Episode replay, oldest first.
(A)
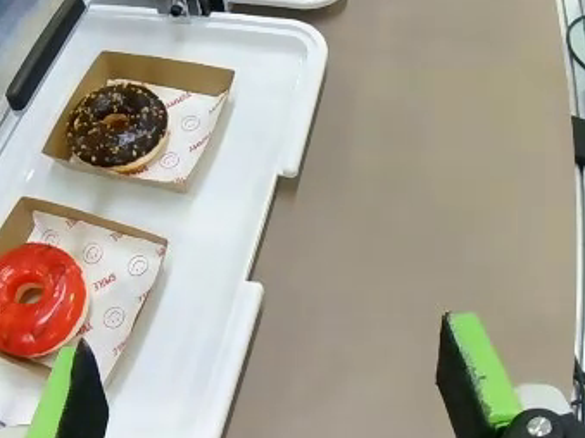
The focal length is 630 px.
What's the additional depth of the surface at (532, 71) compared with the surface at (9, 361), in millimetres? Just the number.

155

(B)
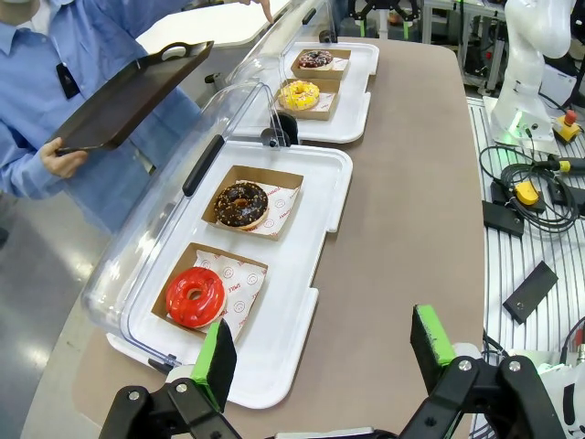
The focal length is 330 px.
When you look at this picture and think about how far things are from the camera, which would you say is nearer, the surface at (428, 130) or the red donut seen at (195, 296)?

red donut seen at (195, 296)

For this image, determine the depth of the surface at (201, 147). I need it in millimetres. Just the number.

398

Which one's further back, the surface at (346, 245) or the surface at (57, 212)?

surface at (57, 212)

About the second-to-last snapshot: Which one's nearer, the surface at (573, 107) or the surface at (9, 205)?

surface at (9, 205)

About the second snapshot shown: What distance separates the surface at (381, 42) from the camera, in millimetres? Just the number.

917

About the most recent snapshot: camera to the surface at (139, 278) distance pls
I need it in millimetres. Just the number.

306

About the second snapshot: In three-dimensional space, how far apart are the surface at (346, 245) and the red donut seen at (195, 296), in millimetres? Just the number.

243

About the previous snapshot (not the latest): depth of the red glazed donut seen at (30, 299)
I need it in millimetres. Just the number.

459

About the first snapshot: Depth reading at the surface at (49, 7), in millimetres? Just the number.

382

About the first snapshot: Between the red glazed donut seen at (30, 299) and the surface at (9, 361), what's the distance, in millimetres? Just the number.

53

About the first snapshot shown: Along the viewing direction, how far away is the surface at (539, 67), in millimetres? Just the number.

591

